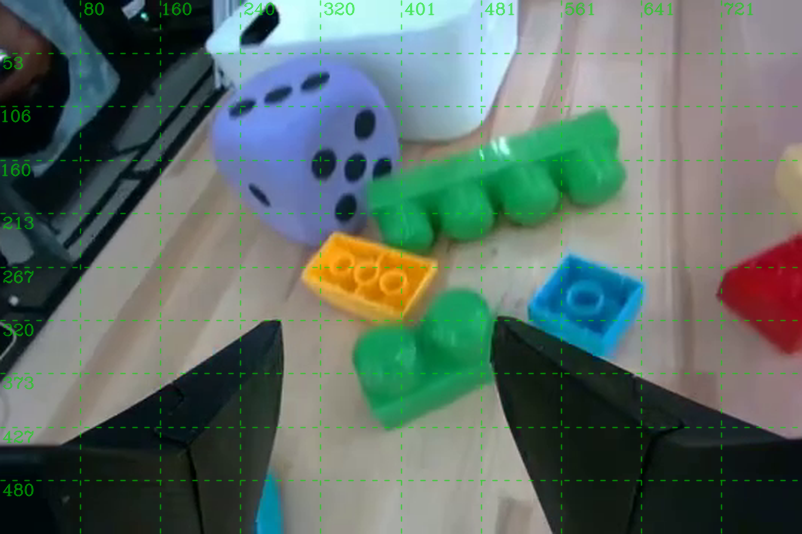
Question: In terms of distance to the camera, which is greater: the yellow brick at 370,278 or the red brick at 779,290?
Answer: The yellow brick is more distant.

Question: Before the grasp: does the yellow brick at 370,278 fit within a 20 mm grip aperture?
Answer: No

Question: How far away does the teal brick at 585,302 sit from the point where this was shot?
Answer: Estimated at 192 mm.

